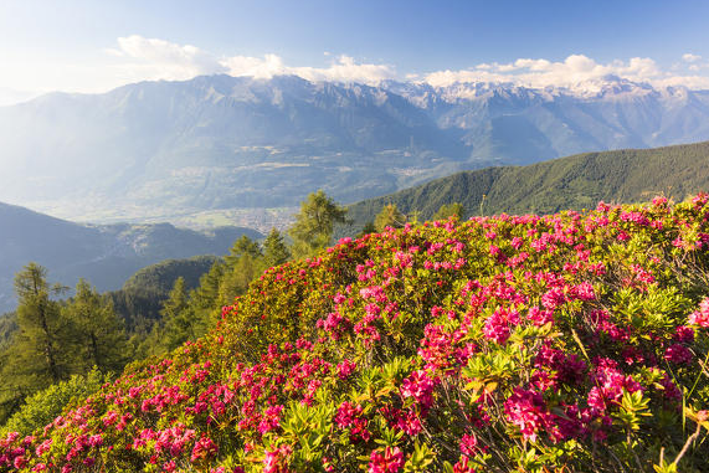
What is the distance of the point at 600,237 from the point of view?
19.4 feet

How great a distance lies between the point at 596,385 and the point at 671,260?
5044 mm

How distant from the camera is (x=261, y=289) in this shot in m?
9.12

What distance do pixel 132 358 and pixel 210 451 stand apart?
3801cm

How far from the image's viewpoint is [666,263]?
4923 millimetres

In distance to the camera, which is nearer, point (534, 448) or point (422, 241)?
point (534, 448)

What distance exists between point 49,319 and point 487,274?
30018 mm

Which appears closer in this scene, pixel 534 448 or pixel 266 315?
pixel 534 448

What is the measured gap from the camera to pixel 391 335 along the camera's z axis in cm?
478

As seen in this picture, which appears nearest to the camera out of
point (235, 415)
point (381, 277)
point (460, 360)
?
point (460, 360)

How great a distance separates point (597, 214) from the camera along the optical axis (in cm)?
693

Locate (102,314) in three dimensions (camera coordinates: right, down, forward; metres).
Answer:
(-23.98, 7.51, 27.60)

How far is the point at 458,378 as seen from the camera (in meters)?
3.13

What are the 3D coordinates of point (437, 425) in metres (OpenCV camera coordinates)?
(0.78, 1.79, 2.81)

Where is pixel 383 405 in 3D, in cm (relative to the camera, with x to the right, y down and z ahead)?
(28, 169, 295)

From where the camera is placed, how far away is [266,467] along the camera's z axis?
7.57 feet

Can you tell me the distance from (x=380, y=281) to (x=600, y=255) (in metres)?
4.19

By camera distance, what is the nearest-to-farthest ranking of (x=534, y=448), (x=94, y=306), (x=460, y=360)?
(x=534, y=448), (x=460, y=360), (x=94, y=306)

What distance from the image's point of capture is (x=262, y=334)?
7.75 meters

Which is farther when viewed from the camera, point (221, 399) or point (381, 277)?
point (381, 277)

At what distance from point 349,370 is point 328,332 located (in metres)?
1.33

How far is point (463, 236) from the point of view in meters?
7.90

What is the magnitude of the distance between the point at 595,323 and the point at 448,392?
6.31ft
